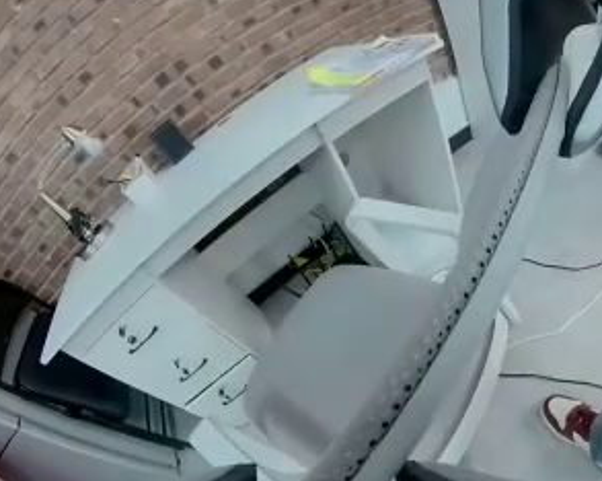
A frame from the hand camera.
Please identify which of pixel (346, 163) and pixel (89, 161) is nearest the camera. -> pixel (89, 161)
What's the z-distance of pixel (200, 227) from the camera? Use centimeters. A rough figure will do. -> 68 cm
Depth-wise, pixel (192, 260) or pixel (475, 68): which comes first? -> pixel (192, 260)
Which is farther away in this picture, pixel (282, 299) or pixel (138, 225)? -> pixel (282, 299)
